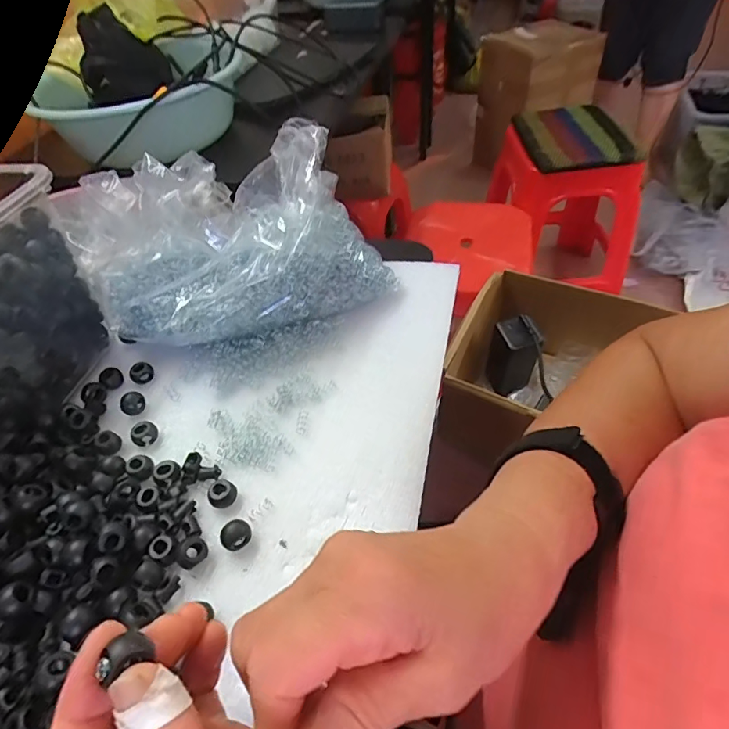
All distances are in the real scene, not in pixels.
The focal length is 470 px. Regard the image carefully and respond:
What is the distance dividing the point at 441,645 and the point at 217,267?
296 millimetres

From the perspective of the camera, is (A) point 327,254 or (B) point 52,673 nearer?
(B) point 52,673

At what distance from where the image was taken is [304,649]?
0.506 feet

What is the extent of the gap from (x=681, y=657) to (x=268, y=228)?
336 millimetres

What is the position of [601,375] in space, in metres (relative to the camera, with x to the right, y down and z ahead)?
(0.161, 0.008, 0.318)

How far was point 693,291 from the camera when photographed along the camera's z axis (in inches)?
56.55

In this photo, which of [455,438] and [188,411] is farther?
[455,438]

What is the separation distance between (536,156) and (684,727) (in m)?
1.13

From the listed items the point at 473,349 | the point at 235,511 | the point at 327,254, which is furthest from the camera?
the point at 473,349

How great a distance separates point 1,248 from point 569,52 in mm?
1883

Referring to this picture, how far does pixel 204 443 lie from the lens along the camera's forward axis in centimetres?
33.3

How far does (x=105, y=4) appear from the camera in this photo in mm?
622

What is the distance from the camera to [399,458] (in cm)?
31.6

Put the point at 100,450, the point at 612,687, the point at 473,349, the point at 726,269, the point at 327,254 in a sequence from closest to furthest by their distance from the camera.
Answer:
the point at 612,687, the point at 100,450, the point at 327,254, the point at 473,349, the point at 726,269

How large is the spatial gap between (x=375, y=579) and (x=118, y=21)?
0.77 m

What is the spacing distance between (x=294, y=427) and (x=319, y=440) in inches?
0.84

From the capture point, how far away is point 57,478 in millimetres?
300

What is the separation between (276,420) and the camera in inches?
13.34

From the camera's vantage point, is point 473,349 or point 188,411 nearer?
point 188,411

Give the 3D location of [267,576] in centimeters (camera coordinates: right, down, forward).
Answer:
(-5.7, 12.3, 27.3)

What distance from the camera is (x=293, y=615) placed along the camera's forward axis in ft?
0.54

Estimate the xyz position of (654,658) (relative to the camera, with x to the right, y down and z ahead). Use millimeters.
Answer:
(124, 125, 201)

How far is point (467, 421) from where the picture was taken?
1.946ft
